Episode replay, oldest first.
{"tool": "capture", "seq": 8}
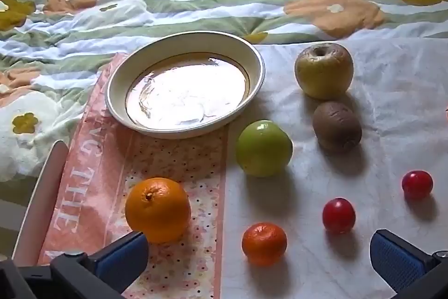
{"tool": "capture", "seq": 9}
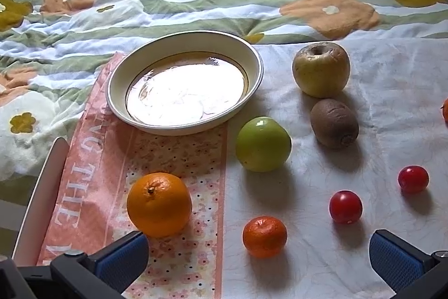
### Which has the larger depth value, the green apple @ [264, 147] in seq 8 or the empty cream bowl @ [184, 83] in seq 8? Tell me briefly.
The empty cream bowl is the farther one.

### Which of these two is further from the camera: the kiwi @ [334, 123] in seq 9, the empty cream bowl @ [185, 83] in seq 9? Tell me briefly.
The empty cream bowl lies farther out.

